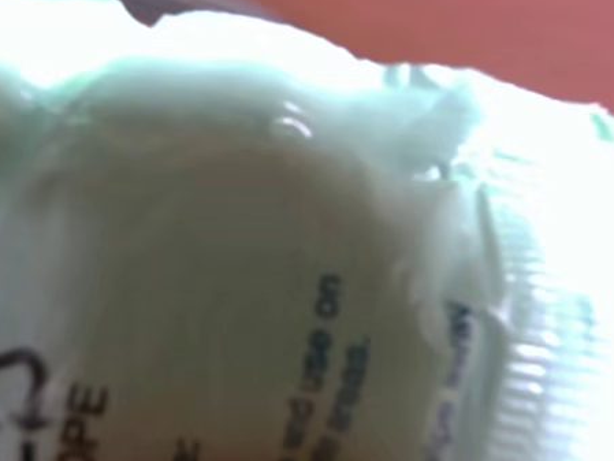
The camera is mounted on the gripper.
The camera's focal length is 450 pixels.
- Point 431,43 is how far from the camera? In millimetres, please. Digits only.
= 539
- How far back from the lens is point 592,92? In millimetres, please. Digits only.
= 520
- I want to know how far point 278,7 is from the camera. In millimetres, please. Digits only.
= 574
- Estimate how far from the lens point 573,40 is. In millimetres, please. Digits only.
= 477
